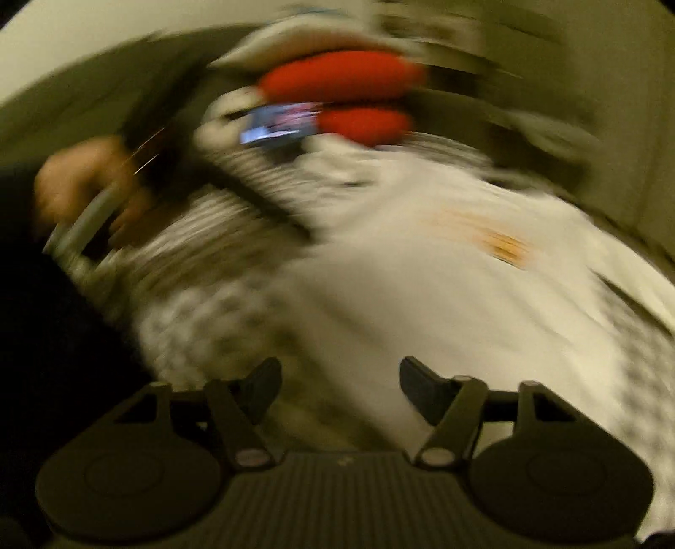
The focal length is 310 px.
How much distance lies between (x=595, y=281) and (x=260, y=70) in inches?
35.68

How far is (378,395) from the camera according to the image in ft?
0.648

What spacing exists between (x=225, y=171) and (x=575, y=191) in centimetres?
198.1

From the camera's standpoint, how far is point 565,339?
0.222 meters

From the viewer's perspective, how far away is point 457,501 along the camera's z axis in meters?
0.043

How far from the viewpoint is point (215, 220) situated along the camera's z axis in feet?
1.287

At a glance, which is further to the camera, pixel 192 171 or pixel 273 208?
pixel 273 208

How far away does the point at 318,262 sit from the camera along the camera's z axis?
30.5 centimetres

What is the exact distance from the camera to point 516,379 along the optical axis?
0.199 m

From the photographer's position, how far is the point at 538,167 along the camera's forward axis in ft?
4.744

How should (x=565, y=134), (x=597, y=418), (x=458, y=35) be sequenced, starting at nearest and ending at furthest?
(x=597, y=418), (x=565, y=134), (x=458, y=35)

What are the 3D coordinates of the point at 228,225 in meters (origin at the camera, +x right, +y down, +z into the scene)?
(-0.146, -0.083, 0.374)

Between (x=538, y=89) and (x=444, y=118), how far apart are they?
3.592 feet

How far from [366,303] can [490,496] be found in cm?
22.2

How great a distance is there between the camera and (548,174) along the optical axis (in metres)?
1.458

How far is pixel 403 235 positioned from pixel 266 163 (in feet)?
1.322

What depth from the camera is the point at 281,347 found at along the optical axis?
229 millimetres

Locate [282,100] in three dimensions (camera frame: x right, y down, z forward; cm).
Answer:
(-14.1, -43.5, 61.3)

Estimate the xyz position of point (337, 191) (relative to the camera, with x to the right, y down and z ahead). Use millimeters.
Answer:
(-10, -142, 437)

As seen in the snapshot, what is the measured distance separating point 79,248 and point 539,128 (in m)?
1.521

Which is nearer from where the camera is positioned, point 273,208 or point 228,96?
point 273,208

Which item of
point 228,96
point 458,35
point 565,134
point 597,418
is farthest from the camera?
point 458,35

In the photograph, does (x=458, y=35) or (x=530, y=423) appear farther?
(x=458, y=35)
